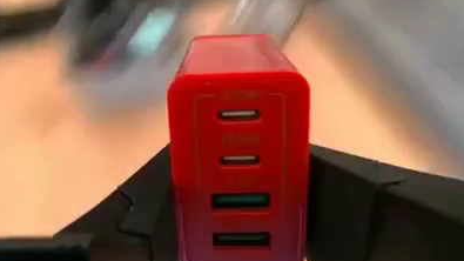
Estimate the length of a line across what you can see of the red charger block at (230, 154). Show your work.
Real size: about 2.8 cm
Edge pixels: (172, 154), (308, 154)
Size in pixels = 308 - 172 = 136 px
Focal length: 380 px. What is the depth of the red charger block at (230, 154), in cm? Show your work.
Distance from the camera = focal length * real size / size in pixels = 380 * 2.8 / 136 = 7.8 cm
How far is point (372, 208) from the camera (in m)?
0.063
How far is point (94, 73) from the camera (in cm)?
54.0
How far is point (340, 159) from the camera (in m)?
0.082
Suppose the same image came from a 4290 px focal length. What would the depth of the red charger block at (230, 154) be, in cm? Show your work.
Distance from the camera = focal length * real size / size in pixels = 4290 * 2.8 / 136 = 88.3 cm
